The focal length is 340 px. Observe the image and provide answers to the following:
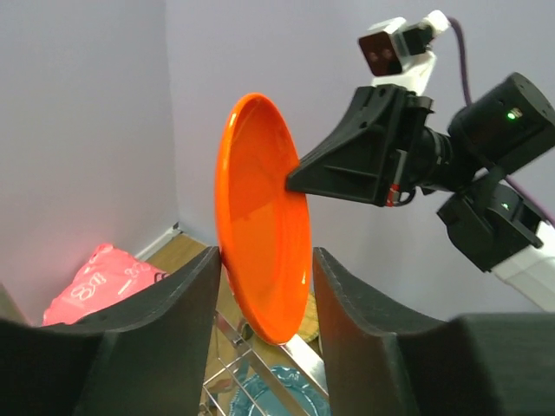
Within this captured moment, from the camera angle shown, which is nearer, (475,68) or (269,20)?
(475,68)

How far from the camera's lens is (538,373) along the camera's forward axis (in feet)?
0.10

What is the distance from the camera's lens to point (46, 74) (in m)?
0.53

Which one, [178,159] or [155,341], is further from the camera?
[178,159]

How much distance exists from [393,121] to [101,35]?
558 mm

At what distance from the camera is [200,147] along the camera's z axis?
84.4 cm

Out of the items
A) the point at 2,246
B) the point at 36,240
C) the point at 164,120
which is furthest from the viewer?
the point at 164,120

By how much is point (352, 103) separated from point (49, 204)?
23.16 inches

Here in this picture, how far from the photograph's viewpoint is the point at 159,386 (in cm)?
7.7

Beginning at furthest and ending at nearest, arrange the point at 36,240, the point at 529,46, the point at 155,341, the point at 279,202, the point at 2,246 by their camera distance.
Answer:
1. the point at 36,240
2. the point at 2,246
3. the point at 529,46
4. the point at 279,202
5. the point at 155,341

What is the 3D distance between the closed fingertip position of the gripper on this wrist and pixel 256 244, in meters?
0.08

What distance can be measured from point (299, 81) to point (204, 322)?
600 mm

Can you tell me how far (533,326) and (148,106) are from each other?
0.82 m

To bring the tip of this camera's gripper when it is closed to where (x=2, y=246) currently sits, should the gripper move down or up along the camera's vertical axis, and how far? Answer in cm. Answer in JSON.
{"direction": "down", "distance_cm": 4.0}

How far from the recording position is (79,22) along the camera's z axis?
0.54 m

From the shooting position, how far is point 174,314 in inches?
3.41

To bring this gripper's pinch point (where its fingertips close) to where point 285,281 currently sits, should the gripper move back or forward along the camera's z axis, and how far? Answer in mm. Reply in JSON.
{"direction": "forward", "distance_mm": 98}

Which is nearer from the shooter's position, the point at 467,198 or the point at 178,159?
the point at 467,198

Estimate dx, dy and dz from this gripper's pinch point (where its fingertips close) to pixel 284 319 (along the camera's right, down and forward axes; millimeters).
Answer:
(9, 49, 66)

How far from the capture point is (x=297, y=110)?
677mm

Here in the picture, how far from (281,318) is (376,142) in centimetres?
16.6

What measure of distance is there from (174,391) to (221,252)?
0.07 meters

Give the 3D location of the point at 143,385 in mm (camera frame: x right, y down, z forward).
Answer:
(-28, 35, 68)

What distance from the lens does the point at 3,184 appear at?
1.752 feet

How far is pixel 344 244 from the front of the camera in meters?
0.81

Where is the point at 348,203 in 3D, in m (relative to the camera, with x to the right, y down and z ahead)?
(0.150, -0.020, 0.749)

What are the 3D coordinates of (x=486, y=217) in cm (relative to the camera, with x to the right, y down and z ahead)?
(19.5, 0.5, 31.7)
